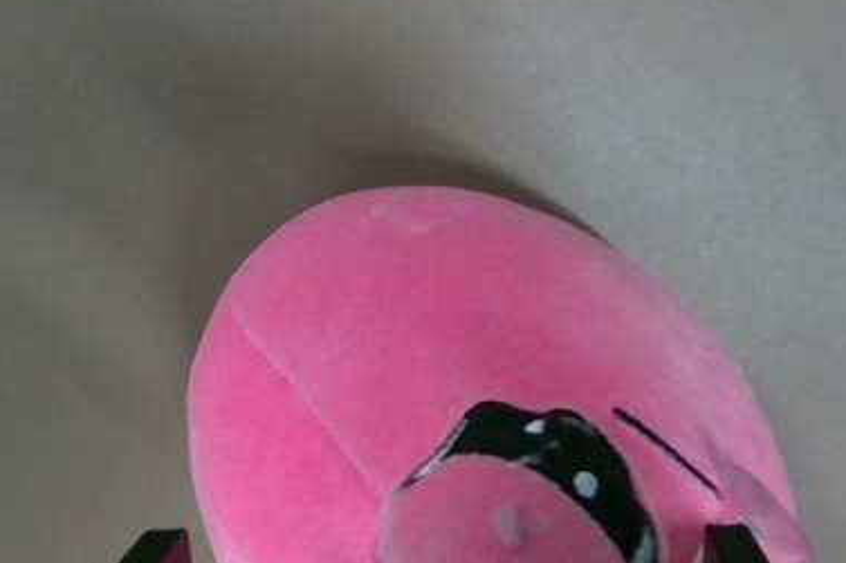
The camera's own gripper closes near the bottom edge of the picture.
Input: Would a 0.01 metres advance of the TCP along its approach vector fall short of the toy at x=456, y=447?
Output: Yes.
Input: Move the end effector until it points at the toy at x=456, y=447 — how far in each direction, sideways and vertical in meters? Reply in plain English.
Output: Needs 0.000 metres to the right and 0.010 metres up to point at the toy at x=456, y=447.
